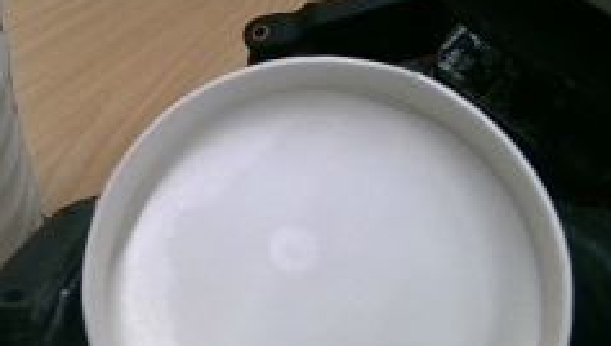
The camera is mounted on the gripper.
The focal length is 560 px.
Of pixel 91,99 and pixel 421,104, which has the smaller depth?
Pixel 421,104
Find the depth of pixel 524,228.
7.4 cm
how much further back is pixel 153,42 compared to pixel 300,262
26.1 cm
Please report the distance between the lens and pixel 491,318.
7.1 cm
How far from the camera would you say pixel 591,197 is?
11.8 cm
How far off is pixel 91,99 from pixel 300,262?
24.8 cm
